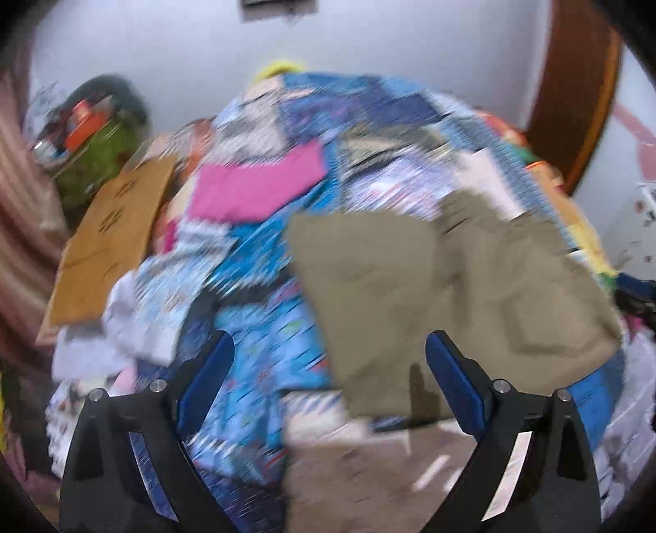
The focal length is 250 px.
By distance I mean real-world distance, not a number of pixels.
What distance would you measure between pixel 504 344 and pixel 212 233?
387 mm

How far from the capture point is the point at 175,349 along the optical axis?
0.22 meters

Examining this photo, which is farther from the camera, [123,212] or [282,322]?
[123,212]

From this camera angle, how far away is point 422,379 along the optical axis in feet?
0.46

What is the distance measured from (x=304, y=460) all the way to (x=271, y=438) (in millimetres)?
35

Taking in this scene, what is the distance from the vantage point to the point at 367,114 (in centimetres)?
55.9

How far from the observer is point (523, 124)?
1.62 metres

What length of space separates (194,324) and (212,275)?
0.253ft

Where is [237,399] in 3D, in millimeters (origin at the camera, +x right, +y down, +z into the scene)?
(-90, 132, 210)

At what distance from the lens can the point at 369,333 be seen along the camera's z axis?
0.528 ft

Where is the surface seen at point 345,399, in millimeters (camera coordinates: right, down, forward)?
(10, 87, 146)

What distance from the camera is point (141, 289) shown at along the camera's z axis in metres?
0.27

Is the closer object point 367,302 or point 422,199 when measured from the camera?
point 367,302

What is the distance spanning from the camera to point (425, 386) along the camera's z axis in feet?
0.45

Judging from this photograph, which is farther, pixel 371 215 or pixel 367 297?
pixel 371 215

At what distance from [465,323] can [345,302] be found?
87 mm

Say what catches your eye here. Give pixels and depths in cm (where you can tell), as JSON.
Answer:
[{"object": "pink cloth", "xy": [258, 189], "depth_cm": 41.1}, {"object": "brown cardboard sheet", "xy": [111, 238]}]

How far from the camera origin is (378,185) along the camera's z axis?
289 millimetres
